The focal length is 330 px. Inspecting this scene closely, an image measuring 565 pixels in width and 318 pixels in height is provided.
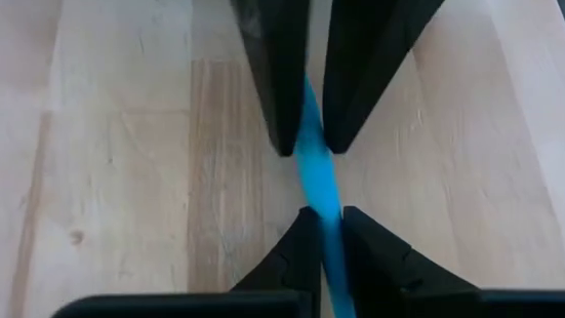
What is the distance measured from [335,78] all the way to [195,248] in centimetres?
6.3

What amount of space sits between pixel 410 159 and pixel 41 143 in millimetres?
119

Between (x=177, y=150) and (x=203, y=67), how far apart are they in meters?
0.03

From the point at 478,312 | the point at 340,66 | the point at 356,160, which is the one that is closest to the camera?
the point at 478,312

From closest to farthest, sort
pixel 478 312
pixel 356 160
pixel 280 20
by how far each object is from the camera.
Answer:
pixel 478 312 < pixel 280 20 < pixel 356 160

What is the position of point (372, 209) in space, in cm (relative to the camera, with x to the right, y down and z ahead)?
(3.0, 1.7, 10.8)

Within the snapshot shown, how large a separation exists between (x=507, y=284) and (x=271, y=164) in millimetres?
88

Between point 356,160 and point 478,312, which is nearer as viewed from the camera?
point 478,312

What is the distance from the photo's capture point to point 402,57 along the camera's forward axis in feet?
0.27

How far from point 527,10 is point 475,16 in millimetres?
29

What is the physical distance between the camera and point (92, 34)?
11.6cm

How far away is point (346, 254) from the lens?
9.2 cm

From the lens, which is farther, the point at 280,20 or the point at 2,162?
the point at 2,162

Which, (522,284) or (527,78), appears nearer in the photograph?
(522,284)

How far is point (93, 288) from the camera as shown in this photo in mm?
92

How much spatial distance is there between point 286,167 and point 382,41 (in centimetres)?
4.9

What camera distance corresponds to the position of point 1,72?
108mm

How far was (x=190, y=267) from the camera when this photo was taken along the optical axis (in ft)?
0.32

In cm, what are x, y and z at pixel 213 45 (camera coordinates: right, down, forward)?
(-2.4, -4.1, 12.0)

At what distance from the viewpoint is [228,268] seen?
0.10 m

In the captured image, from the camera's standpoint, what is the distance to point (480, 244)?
0.358 ft

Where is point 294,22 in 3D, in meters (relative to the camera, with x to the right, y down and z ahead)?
(0.003, -0.028, 0.069)

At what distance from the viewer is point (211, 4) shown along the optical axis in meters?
0.12
